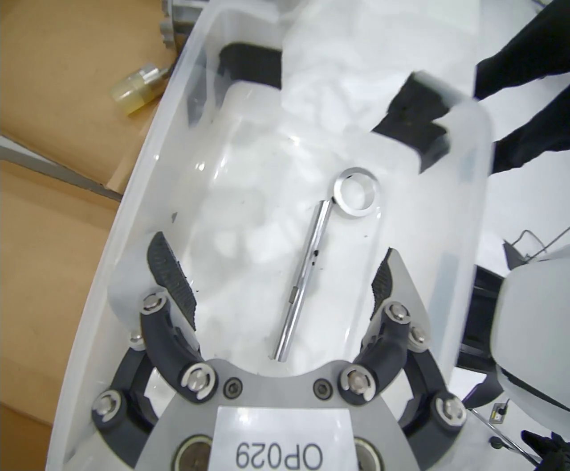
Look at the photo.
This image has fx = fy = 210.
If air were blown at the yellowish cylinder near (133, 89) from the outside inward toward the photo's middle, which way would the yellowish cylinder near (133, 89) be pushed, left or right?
right
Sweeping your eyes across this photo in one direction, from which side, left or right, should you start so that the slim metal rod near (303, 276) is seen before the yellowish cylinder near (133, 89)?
right
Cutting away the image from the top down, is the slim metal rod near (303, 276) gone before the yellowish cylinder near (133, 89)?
no
